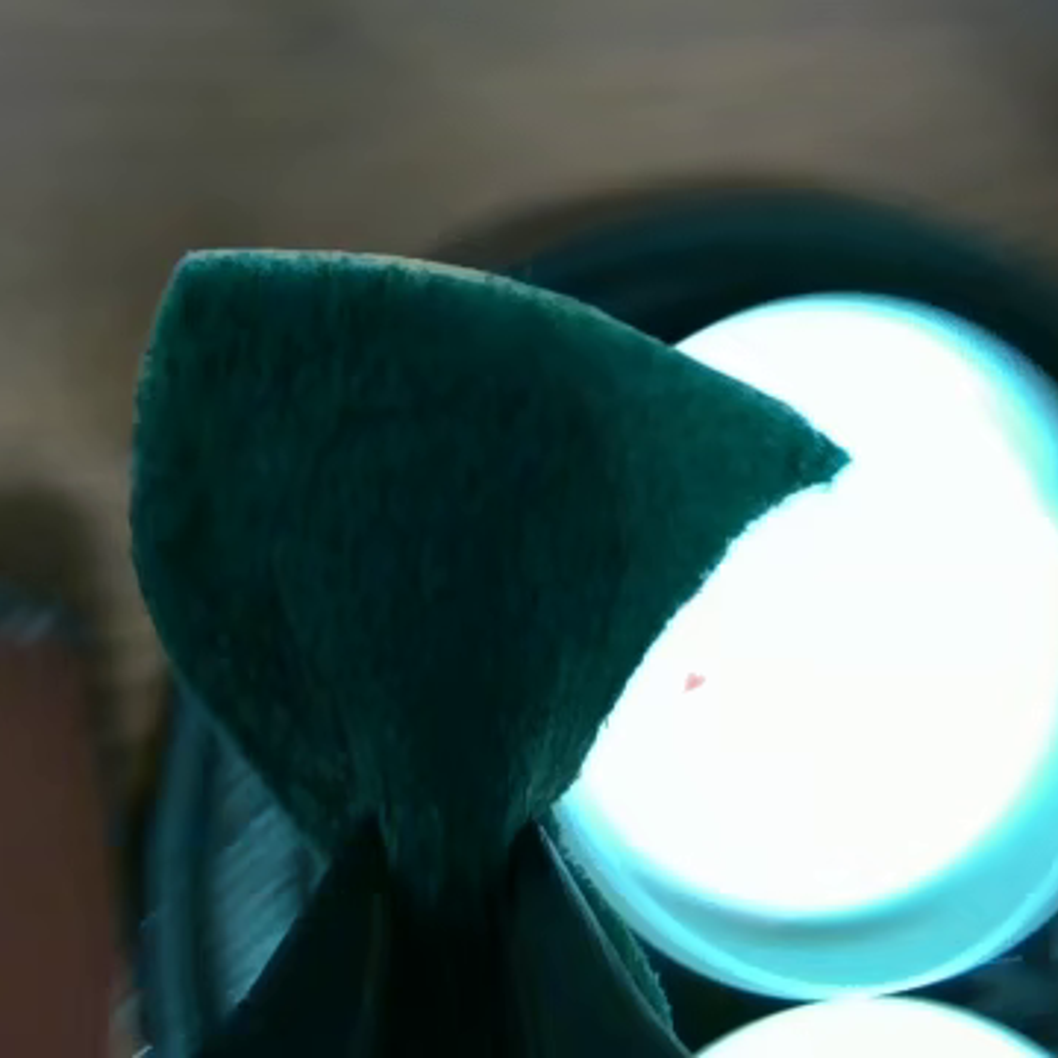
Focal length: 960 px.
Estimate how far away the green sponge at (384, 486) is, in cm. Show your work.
Real size ≈ 5.8 cm
Edges: (165, 302), (620, 683)
Size in the image = √((620 - 165)² + (683 - 302)²) = 593 px
Distance from the camera = focal length × real size / size in the image = 960 × 5.8 / 593 = 9.4 cm
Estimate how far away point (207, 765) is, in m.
0.23
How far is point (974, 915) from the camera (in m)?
0.28
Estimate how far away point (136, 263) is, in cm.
25.3
